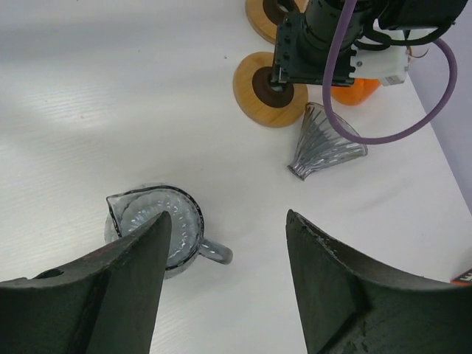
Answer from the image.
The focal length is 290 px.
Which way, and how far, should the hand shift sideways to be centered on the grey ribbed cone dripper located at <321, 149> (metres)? 0.131 m to the right
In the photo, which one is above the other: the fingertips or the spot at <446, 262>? the fingertips
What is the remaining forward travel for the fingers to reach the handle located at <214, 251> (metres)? around 0.044 m
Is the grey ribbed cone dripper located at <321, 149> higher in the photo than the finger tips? yes
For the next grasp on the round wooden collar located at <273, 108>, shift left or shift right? right
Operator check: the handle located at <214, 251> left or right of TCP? left
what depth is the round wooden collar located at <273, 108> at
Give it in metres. around 0.423 m
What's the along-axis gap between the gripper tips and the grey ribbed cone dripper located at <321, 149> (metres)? around 0.226 m
